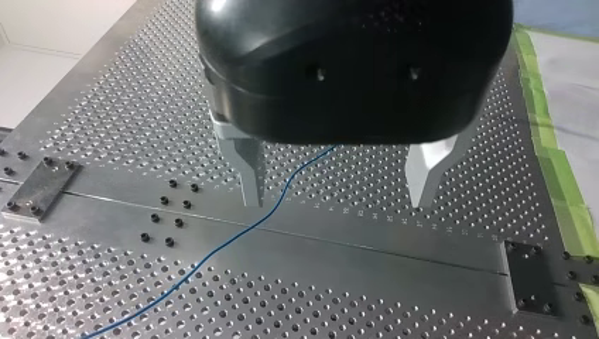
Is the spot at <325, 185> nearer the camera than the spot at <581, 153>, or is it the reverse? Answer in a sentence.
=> The spot at <325, 185> is closer.
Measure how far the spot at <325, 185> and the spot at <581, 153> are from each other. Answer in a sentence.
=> They're about 44.5cm apart.
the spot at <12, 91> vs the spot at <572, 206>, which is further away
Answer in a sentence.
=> The more distant is the spot at <12, 91>.
